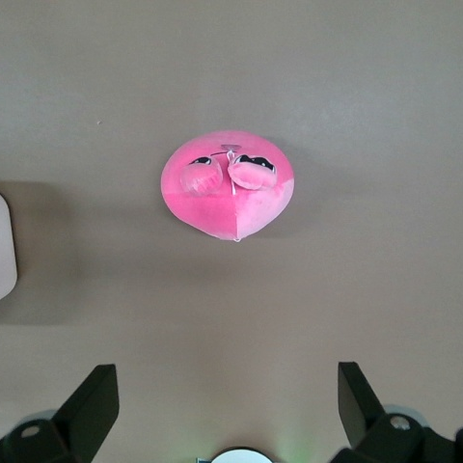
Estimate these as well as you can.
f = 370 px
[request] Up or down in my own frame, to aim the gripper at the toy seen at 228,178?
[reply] up
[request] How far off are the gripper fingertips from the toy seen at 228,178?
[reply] 0.311 meters
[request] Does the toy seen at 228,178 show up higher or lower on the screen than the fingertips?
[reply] higher
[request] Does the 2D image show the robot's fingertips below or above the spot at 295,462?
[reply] above
